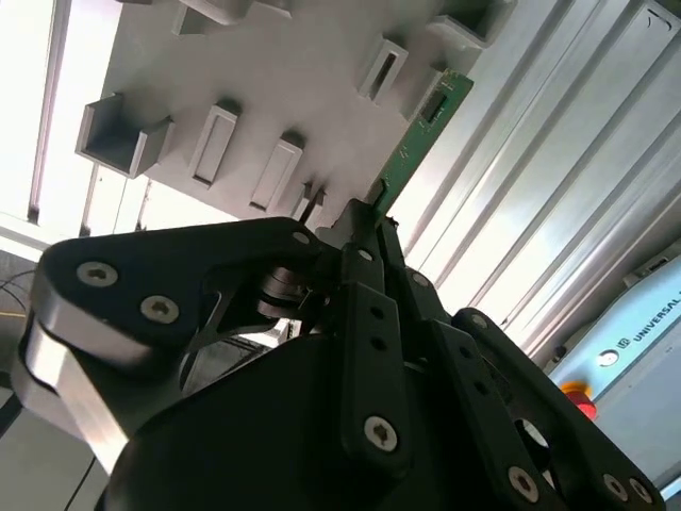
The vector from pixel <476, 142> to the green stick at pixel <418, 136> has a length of 15.7 cm.
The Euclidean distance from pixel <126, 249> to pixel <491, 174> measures 28.0 cm.
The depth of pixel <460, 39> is 24.2 cm.
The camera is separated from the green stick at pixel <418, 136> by 16.0 cm.
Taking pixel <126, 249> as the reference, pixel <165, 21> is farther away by 17.3 cm.
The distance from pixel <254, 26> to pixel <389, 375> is 24.8 cm.
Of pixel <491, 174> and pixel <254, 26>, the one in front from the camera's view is pixel <254, 26>.
